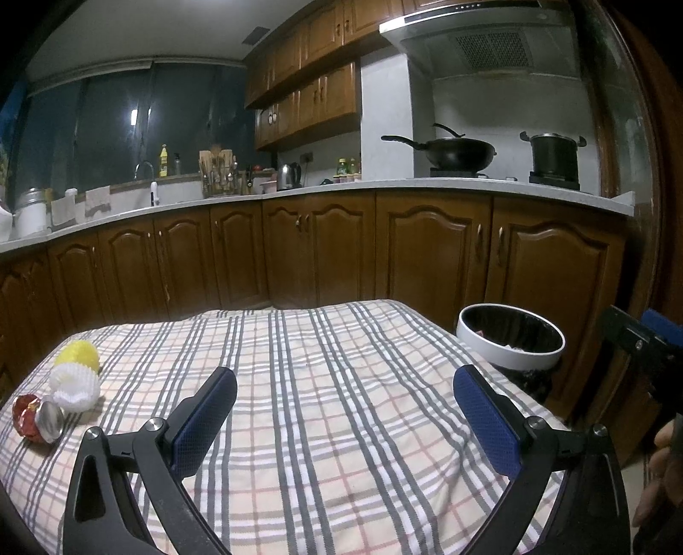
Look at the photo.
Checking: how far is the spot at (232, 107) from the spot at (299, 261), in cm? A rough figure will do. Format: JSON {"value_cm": 160}
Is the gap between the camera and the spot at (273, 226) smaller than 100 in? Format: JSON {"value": true}
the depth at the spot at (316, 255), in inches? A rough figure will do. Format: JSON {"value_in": 50}
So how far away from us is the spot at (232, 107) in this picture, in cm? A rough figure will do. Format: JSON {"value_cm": 168}
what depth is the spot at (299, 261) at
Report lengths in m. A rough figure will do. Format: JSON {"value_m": 1.37}
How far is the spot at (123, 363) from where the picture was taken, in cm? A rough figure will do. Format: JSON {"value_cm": 31}
